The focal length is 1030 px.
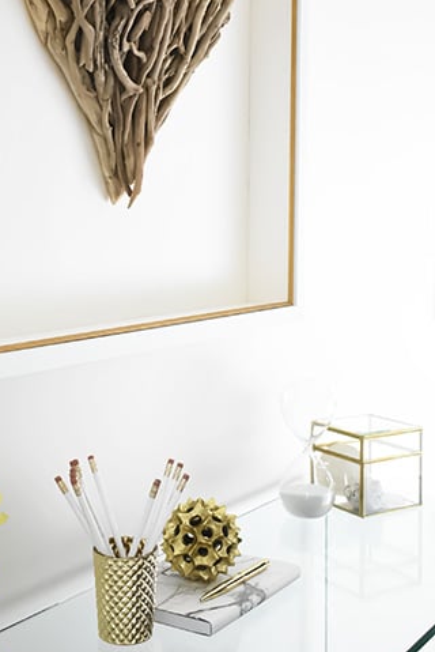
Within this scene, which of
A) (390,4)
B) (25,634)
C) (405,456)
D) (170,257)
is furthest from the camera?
(390,4)

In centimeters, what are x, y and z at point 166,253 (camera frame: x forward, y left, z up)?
(140, 7, 10)

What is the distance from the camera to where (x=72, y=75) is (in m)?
1.18

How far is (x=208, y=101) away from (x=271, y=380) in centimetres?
51

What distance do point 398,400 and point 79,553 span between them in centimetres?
107

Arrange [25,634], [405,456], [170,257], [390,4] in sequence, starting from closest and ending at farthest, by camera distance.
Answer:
[25,634] → [170,257] → [405,456] → [390,4]

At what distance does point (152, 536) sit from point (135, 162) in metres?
0.46

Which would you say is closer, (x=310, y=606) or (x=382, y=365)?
(x=310, y=606)

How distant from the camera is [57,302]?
47.6 inches

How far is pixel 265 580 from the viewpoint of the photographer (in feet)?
4.35

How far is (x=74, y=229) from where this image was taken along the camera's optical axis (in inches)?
48.2

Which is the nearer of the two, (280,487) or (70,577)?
(70,577)

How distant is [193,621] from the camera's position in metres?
1.19

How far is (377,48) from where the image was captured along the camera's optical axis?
2.03 meters

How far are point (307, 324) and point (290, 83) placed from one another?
486 mm

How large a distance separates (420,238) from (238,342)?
81 centimetres

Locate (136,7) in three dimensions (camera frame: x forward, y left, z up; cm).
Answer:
(122, 10, 38)

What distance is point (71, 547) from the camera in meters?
1.29

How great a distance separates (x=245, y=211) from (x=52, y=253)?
17.1 inches

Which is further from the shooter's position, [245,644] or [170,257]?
[170,257]

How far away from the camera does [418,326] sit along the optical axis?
2.29 metres

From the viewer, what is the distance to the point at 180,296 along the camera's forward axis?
1.43m

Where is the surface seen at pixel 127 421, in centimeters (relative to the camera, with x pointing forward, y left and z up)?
(138, 12, -13)
